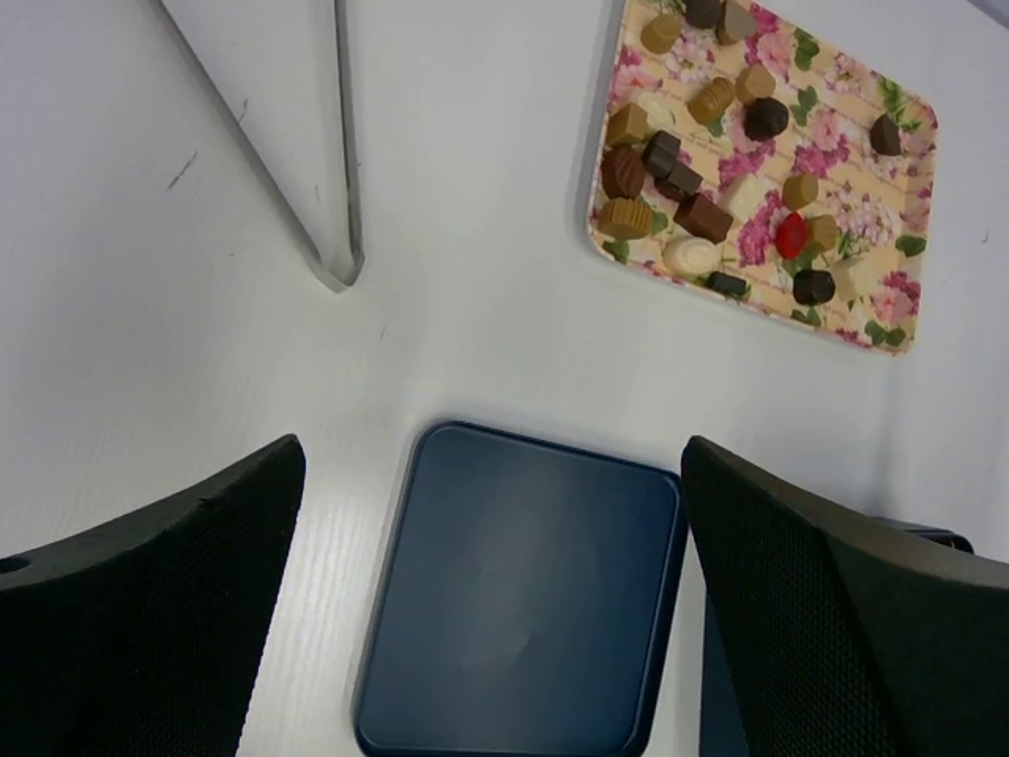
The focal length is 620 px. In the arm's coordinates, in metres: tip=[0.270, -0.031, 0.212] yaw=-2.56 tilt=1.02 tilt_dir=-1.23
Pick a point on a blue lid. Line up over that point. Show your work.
Blue lid: at (521, 634)
Going straight down, the gripper lands at: (362, 447)
Offset right in the image ≈ 0.095 m
Offset up in the image ≈ -0.109 m
Image right, in the arm's axes = (cos(yaw), sin(yaw)) = (cos(-2.56), sin(-2.56)) = (-0.836, -0.549)
Image up, in the arm's axes = (-sin(yaw), cos(yaw)) = (0.549, -0.836)
Move = offset right * image right + offset up * image up = 0.095 * (-0.836, -0.549) + (-0.109) * (0.549, -0.836) = (-0.139, 0.039) m
Goal = tip + move = (0.270, -0.031) + (-0.139, 0.039) = (0.131, 0.008) m
Distance to move = sqrt((-0.139)^2 + 0.039^2) = 0.144 m
Lined up before the move (within 0.02 m)? 0.144 >= 0.02, so no
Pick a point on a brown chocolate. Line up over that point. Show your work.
Brown chocolate: at (625, 220)
Going straight down, the gripper lands at: (362, 447)
Offset right in the image ≈ 0.146 m
Offset up in the image ≈ 0.134 m
Image right, in the arm's axes = (cos(yaw), sin(yaw)) = (cos(-2.56), sin(-2.56)) = (-0.836, -0.549)
Image up, in the arm's axes = (-sin(yaw), cos(yaw)) = (0.549, -0.836)
Move = offset right * image right + offset up * image up = 0.146 * (-0.836, -0.549) + 0.134 * (0.549, -0.836) = (-0.048, -0.192) m
Goal = tip + move = (0.270, -0.031) + (-0.048, -0.192) = (0.222, -0.223) m
Distance to move = sqrt((-0.048)^2 + (-0.192)^2) = 0.198 m
Lined up before the move (within 0.02 m)? 0.198 >= 0.02, so no
